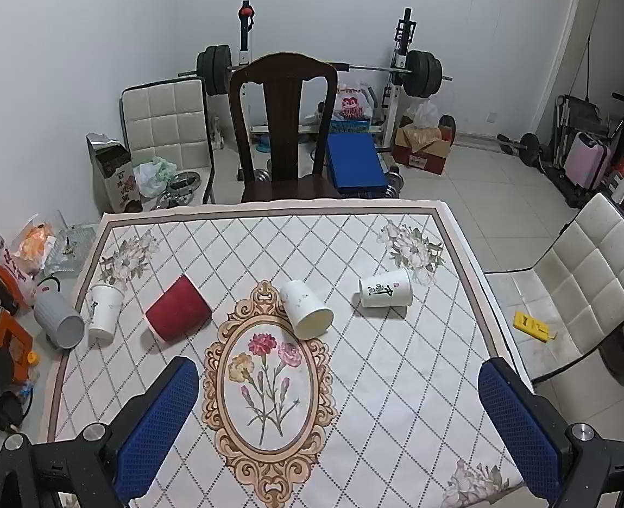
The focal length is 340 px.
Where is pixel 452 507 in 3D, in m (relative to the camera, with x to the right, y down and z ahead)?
(0.205, 0.384, 0.366)

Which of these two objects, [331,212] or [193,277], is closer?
[193,277]

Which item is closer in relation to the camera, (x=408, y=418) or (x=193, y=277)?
(x=408, y=418)

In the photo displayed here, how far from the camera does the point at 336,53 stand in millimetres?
2035

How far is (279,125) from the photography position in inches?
50.01

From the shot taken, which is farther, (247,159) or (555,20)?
(555,20)

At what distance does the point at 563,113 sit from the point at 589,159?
53.9 cm

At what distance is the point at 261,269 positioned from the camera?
2.208 ft

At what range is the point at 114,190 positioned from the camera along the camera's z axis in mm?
1094

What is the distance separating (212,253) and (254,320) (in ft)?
0.641

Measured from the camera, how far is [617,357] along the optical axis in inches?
46.59

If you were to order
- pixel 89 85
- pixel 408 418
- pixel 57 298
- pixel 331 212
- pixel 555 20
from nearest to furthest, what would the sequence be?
pixel 408 418 → pixel 57 298 → pixel 331 212 → pixel 89 85 → pixel 555 20

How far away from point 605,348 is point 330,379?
5.673ft

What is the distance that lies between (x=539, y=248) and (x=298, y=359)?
6.312 ft

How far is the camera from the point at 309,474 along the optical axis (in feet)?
1.365

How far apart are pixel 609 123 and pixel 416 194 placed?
243.4 centimetres

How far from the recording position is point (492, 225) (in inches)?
74.39

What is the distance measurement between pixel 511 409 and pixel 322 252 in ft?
2.072

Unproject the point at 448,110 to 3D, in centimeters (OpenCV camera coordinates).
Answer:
(110.2, -119.5, 241.2)

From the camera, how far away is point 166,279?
0.649m

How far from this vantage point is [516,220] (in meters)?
1.945

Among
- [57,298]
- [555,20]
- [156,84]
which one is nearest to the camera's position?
[57,298]

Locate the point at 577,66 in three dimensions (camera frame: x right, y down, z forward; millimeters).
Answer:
(2312, -1716, 1921)
